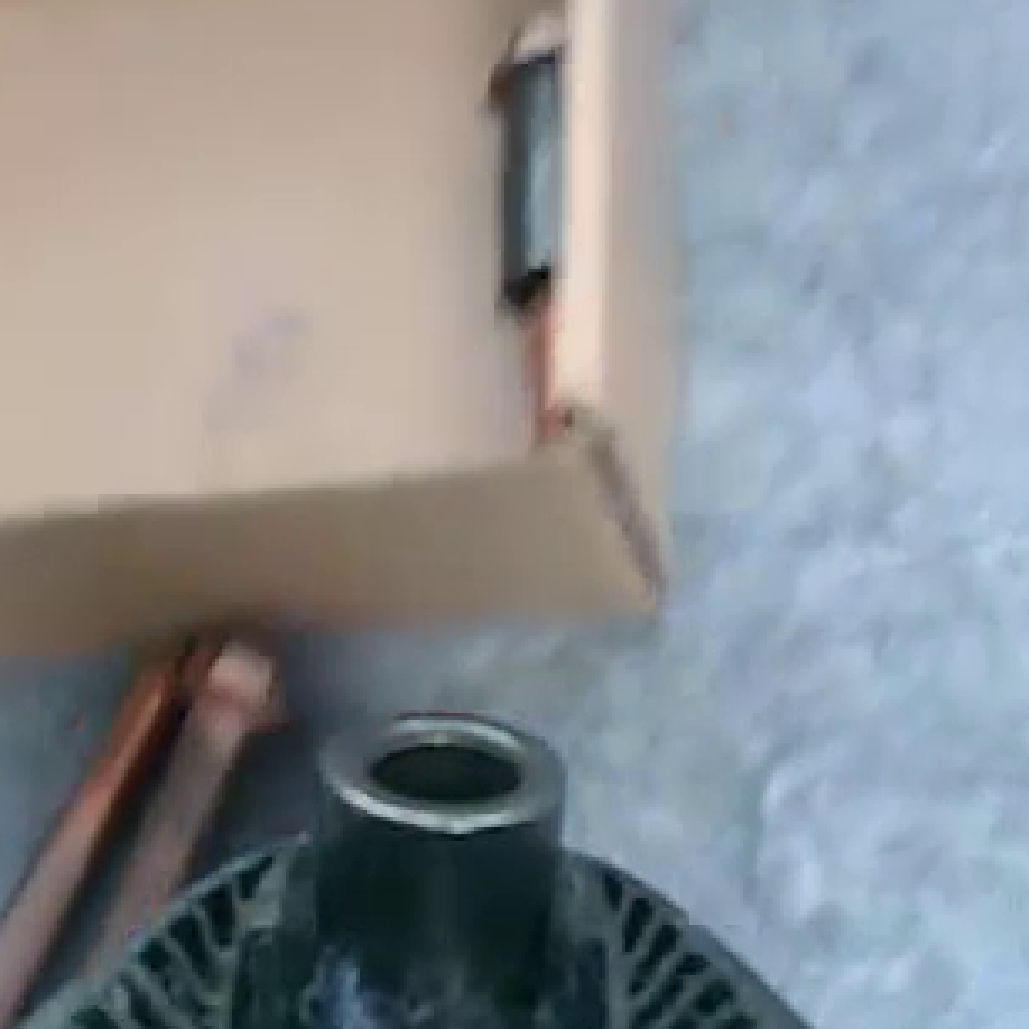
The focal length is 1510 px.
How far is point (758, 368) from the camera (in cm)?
21.8
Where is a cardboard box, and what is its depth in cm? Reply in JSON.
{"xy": [21, 300], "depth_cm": 26.0}
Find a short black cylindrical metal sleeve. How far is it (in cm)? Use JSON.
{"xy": [442, 839], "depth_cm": 10.5}
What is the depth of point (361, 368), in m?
0.236
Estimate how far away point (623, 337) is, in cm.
18.0
